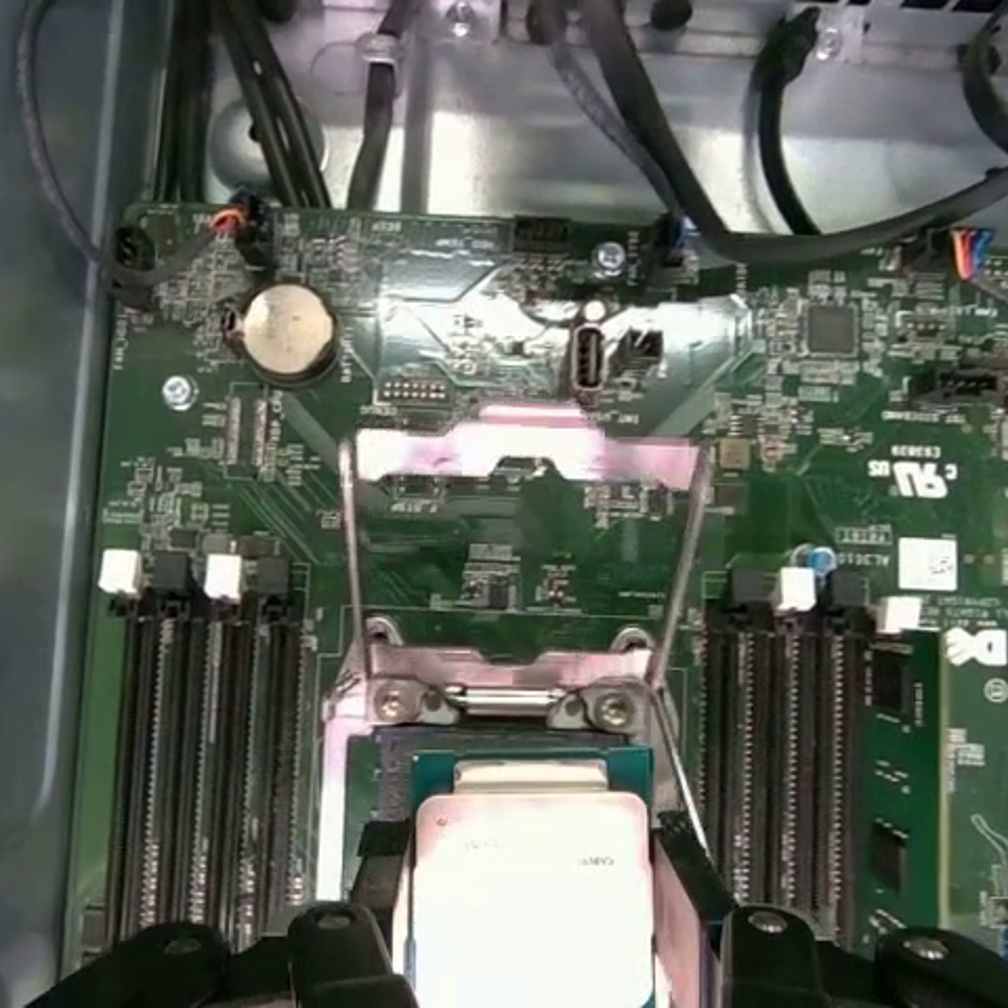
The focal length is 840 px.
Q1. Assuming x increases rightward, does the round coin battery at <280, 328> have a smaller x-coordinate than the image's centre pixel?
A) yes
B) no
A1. A)

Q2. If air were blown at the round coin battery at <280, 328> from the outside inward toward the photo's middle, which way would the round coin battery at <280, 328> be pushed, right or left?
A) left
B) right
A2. B)

